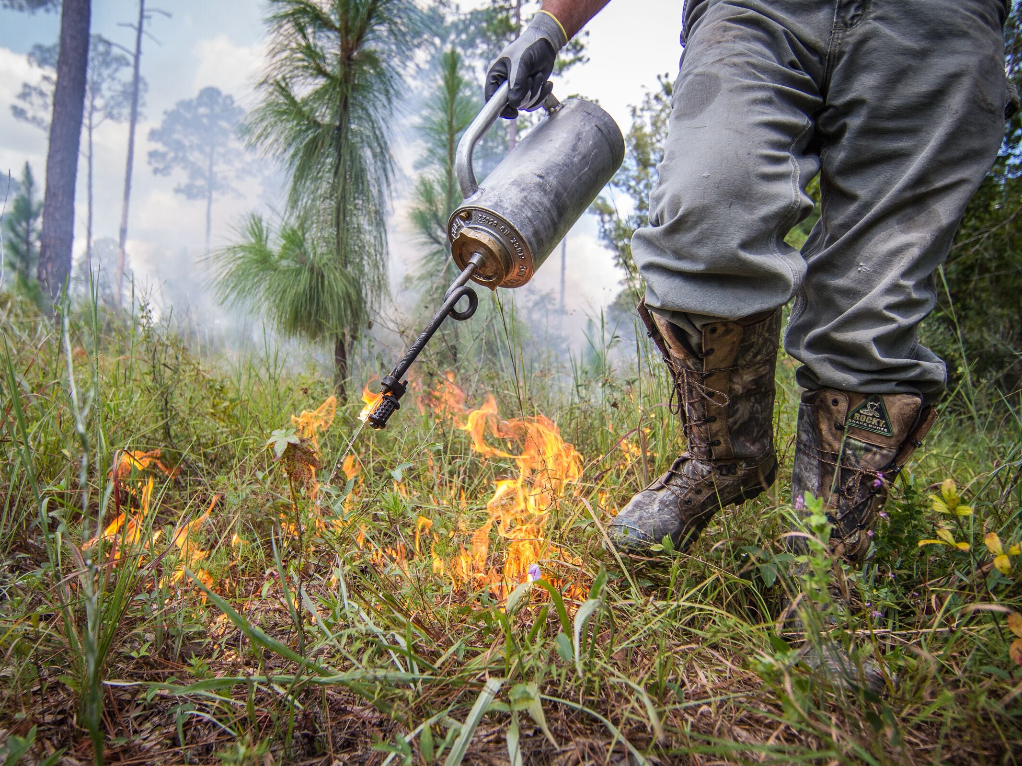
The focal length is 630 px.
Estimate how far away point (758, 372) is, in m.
0.85
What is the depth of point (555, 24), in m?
1.00
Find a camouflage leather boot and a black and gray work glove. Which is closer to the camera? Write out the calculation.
Camouflage leather boot: pixel (708, 428), depth: about 87.8 cm
Black and gray work glove: pixel (527, 65), depth: about 98.2 cm
Comparison: 87.8 < 98.2
Answer: camouflage leather boot
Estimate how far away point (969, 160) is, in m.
0.79
